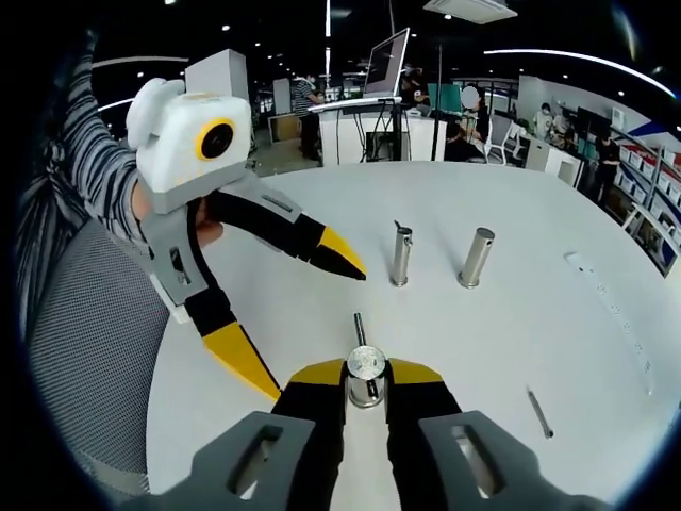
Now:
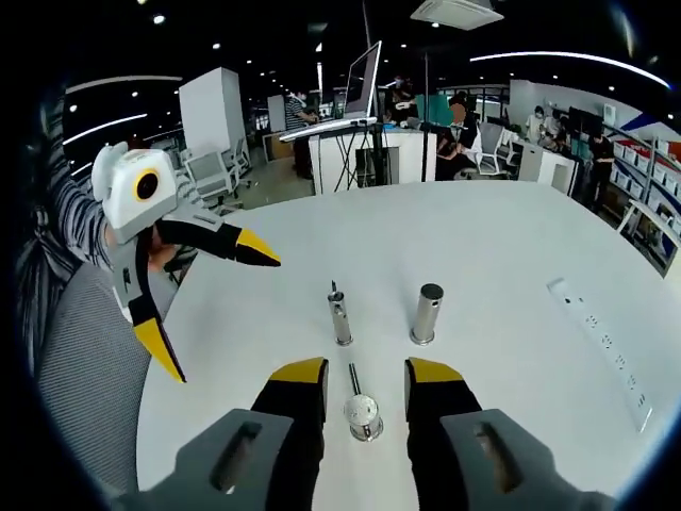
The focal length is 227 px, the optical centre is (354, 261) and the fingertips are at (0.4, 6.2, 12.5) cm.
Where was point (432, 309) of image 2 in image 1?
[485, 249]
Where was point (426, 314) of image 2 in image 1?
[478, 254]
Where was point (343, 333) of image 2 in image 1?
[401, 272]
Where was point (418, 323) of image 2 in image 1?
[468, 265]
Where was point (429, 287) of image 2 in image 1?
[482, 230]
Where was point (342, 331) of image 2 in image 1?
[402, 269]
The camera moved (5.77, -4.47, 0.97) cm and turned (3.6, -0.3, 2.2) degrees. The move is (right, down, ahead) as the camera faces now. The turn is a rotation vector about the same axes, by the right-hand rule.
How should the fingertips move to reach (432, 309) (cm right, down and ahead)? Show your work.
In image 1: (485, 249)
Lens distortion: too large to triangulate
Estimated depth: about 17.9 cm
Right of the camera: about 6.6 cm
Down from the camera: about 4.1 cm
From the fingertips = (right, down, depth) - fingertips = (6.6, 4.1, 17.9) - (0.4, 6.2, 12.5) = (6.2, -2.1, 5.4) cm
Between the fingers? no
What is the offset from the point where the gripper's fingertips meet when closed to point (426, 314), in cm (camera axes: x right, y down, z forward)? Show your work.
In image 1: (478, 254)
Lens distortion: too large to triangulate
Estimated depth: about 18.5 cm
Right of the camera: about 6.2 cm
Down from the camera: about 4.6 cm
From the fingertips = (right, down, depth) - fingertips = (6.2, 4.6, 18.5) - (0.4, 6.2, 12.5) = (5.8, -1.6, 6.0) cm
Between the fingers? no
